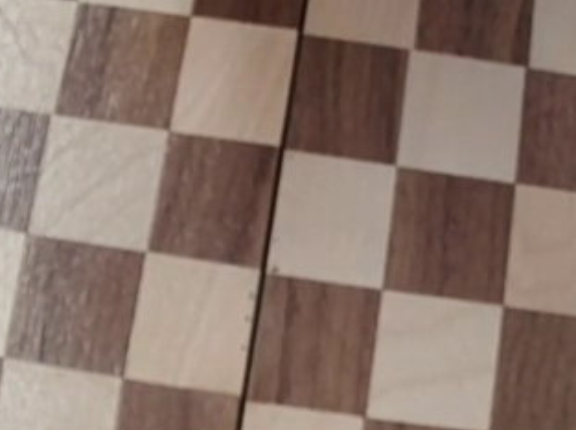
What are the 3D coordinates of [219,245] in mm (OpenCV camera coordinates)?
(-16, 7, 226)

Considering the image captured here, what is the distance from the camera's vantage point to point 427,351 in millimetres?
222

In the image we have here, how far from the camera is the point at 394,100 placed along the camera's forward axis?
0.232m

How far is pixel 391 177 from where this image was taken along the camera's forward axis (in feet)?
0.751

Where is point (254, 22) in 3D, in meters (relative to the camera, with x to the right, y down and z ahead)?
(-0.008, -0.049, 0.235)

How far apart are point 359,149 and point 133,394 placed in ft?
0.265

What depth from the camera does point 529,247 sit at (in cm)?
22.7

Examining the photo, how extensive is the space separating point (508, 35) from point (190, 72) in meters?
0.082

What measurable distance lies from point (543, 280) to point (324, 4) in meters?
0.088

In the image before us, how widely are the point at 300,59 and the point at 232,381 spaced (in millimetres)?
81

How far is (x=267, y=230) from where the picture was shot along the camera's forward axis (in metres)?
0.227

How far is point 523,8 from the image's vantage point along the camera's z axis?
0.237 m

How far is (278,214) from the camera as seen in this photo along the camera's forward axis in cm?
22.7

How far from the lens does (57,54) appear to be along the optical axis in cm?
23.4

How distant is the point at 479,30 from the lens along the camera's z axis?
235 millimetres

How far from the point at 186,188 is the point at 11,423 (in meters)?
0.071

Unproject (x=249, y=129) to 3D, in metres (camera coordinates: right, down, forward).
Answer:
(-0.010, -0.021, 0.231)

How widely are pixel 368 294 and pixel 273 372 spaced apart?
2.9 centimetres
